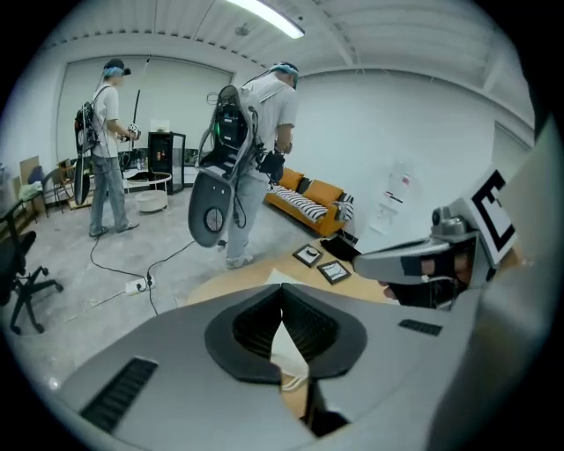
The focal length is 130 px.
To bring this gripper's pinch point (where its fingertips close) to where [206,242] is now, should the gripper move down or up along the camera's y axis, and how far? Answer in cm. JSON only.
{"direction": "down", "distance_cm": 6.8}

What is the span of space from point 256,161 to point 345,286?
2.214 feet

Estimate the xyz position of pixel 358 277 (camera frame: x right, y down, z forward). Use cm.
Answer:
(37.7, 27.3, 57.3)

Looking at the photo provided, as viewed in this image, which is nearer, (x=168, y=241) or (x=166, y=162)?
(x=168, y=241)

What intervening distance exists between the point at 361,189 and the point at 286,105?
1591 millimetres

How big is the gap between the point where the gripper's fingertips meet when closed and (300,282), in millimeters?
418

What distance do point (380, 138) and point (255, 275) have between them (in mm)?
2082

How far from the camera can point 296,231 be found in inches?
70.95

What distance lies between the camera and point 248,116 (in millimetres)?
440

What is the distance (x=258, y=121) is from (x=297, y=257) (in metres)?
0.639

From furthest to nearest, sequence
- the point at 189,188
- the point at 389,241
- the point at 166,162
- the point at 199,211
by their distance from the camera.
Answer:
the point at 189,188
the point at 166,162
the point at 389,241
the point at 199,211

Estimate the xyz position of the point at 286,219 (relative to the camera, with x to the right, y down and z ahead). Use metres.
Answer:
(0.084, -0.043, 2.051)

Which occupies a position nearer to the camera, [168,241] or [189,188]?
[168,241]

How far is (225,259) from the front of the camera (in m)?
1.056

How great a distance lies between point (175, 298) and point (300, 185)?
2.290 metres

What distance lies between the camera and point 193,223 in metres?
0.712

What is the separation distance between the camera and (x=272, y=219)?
193.1cm

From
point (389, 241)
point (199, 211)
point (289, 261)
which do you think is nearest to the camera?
point (289, 261)

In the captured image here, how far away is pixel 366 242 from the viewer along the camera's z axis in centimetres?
146.3

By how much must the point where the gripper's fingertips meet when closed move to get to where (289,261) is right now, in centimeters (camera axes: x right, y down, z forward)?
(2.8, 12.0, 46.9)

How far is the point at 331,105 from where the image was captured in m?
1.658

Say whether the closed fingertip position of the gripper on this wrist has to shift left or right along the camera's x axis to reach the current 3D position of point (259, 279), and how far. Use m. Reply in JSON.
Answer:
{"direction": "left", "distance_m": 0.087}

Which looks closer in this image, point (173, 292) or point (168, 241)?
point (173, 292)

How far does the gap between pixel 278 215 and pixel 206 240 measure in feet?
4.815

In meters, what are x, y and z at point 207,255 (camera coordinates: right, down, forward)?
(-0.629, 0.285, 1.031)

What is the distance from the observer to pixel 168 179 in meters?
1.260

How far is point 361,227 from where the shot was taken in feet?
5.786
